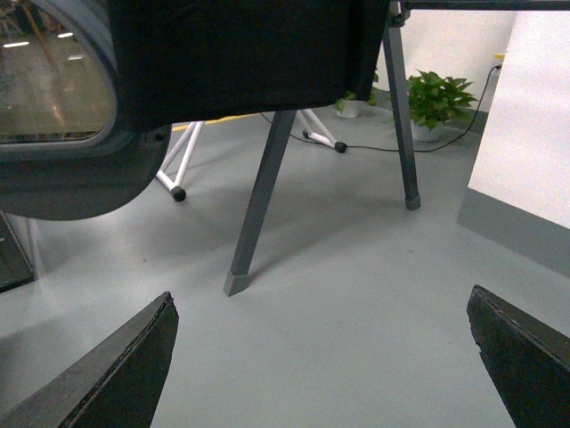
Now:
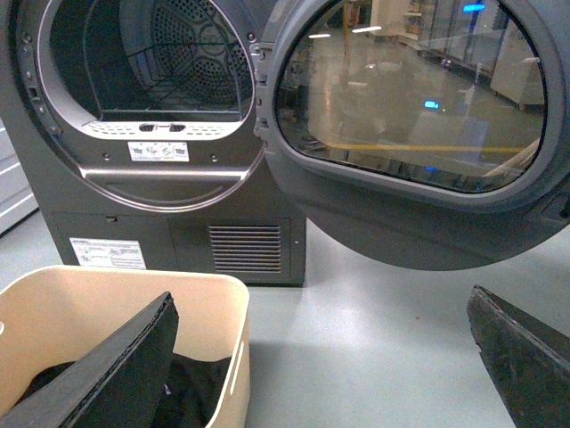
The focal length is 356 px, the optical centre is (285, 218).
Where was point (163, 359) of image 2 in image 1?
on the gripper
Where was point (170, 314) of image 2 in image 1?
on the gripper
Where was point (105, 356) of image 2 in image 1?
on the gripper
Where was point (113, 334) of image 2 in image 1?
on the gripper
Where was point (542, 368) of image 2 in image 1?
on the gripper
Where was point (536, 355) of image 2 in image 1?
on the gripper
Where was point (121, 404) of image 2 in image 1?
on the gripper
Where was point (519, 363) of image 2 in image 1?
on the gripper
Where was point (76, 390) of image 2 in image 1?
on the gripper
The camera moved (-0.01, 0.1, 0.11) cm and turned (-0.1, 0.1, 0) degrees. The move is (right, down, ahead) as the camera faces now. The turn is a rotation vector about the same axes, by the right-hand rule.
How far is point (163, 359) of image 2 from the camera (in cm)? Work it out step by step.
Same point in image 1: it moves with the camera, so can't triangulate
Estimated depth ≈ 9.0 cm
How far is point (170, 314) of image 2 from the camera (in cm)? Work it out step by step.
Same point in image 1: it moves with the camera, so can't triangulate
Estimated depth ≈ 9.5 cm
